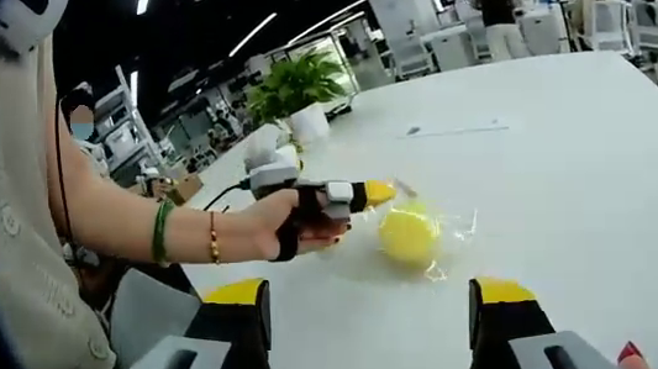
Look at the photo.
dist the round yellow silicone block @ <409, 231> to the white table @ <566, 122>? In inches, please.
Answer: 15.5 in.
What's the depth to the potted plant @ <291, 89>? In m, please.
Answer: 0.826 m.
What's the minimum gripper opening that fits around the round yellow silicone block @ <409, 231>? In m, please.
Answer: 0.067 m.
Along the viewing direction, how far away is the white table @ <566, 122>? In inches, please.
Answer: 15.7 in.
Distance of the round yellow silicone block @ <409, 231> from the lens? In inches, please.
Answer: 11.2 in.
